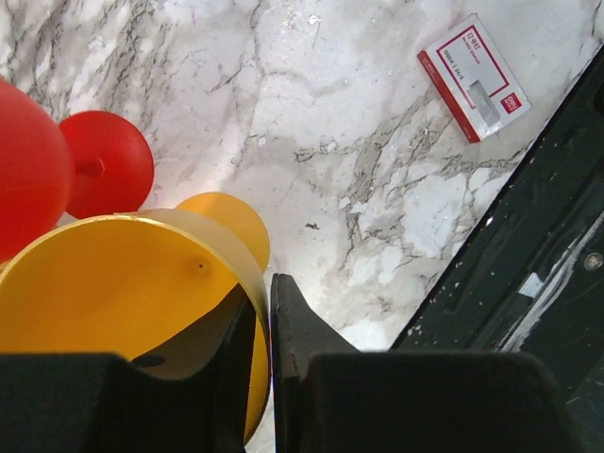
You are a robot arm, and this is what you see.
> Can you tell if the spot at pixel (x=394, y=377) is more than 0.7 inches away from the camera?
Yes.
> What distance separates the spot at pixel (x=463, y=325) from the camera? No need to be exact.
29 centimetres.
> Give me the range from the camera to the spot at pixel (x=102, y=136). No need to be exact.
26 centimetres.
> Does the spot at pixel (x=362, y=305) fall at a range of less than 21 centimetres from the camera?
No.
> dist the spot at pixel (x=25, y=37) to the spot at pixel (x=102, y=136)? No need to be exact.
8 centimetres.
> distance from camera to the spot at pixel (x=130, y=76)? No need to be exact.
26 centimetres.
